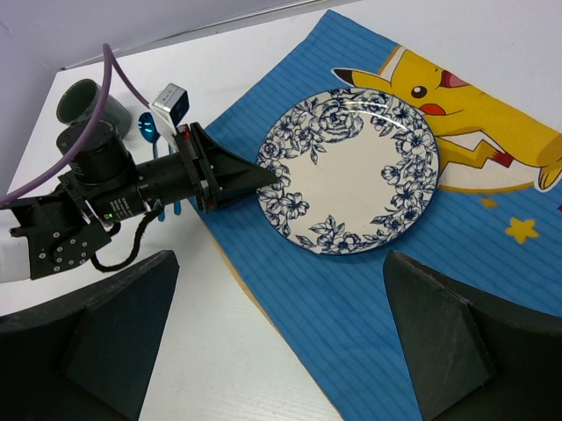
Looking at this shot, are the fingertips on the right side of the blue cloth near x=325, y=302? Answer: No.
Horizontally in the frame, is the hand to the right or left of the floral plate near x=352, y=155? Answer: Left.
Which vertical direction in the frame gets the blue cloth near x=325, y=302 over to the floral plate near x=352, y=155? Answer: Up.
